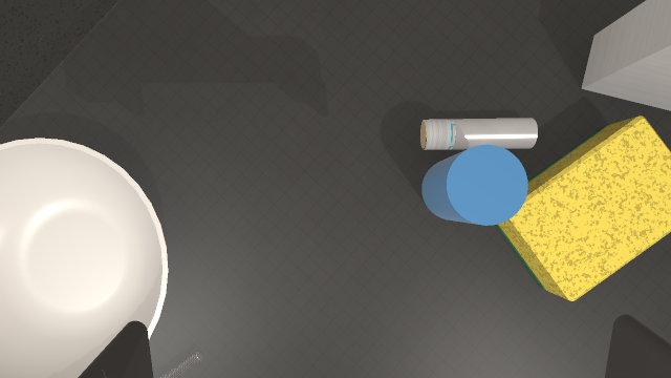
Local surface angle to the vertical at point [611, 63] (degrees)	0 deg
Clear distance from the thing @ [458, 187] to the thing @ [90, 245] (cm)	14.8 cm
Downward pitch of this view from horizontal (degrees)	87 deg
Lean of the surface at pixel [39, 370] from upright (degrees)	40 deg
